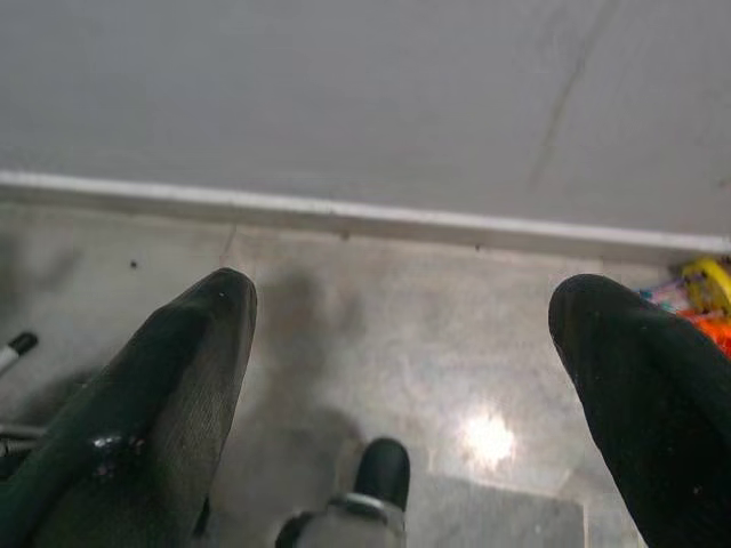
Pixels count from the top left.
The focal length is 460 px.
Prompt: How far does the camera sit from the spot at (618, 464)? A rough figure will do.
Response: 0.08m

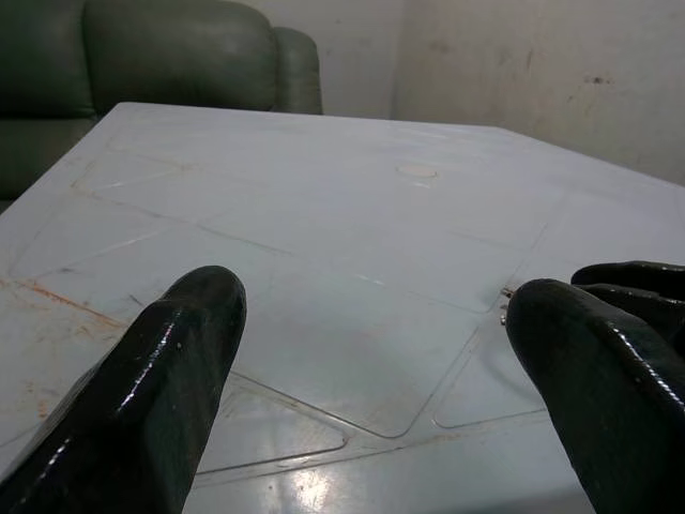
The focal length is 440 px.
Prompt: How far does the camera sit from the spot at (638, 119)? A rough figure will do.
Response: 0.85m

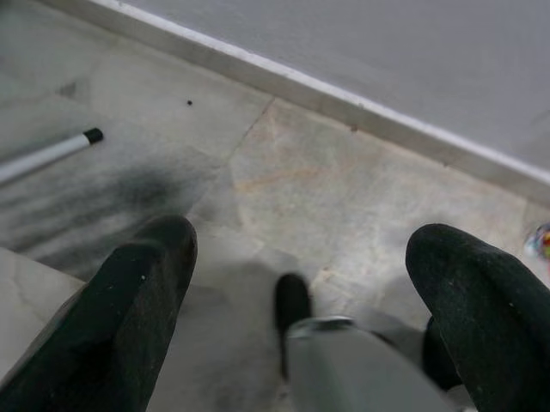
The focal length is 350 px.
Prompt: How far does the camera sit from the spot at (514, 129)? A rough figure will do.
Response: 0.55m

